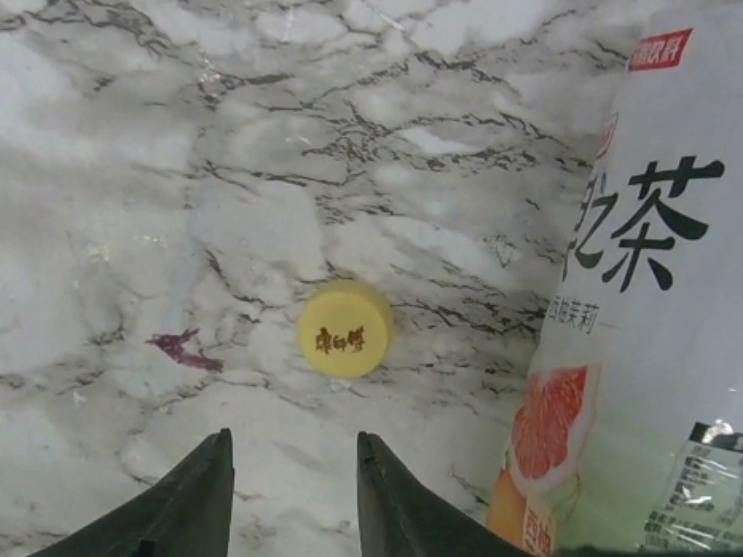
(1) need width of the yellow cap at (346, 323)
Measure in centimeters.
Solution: 2.9 cm
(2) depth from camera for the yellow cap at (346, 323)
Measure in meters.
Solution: 0.193 m
